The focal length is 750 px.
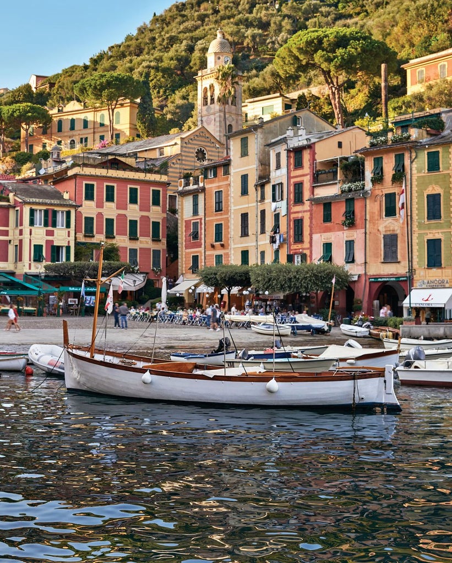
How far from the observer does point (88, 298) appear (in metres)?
61.5

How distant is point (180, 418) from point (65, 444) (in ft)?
13.7

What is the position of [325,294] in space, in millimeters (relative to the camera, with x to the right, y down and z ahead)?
(7345, 959, 55625)

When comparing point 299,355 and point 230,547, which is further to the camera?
point 299,355

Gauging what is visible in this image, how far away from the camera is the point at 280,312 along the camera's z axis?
5566 cm

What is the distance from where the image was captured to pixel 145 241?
72.9 meters

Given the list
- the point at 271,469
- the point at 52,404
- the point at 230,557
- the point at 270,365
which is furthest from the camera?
the point at 270,365

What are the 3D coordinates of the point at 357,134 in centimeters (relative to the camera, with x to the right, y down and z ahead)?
(1051, -1177, 6019)

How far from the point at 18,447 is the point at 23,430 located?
72.0 inches

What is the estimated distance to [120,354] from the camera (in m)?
24.1

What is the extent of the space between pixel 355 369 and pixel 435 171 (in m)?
32.8

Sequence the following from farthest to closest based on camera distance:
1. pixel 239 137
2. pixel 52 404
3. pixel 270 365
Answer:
pixel 239 137 > pixel 270 365 > pixel 52 404

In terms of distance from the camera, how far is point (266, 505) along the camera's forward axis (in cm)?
1052

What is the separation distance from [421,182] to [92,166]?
107 feet

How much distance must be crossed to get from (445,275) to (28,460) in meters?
40.7

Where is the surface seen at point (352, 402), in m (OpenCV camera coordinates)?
(3.28, 3.13, 19.47)

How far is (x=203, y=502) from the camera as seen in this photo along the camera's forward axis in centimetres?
1064

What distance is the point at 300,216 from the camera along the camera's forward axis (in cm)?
5881

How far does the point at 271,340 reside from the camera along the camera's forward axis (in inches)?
1587

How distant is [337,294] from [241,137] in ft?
60.5

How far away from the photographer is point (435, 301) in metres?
47.8

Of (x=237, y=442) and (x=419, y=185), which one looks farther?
(x=419, y=185)

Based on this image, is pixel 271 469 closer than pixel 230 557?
No
